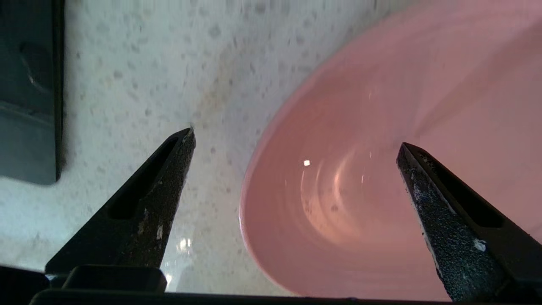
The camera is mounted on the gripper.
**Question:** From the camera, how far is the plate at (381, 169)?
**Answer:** Approximately 0.153 metres

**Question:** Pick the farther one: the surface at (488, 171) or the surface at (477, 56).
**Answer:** The surface at (488, 171)

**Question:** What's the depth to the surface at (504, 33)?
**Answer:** Approximately 0.114 metres

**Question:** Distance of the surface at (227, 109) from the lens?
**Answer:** Approximately 0.133 metres

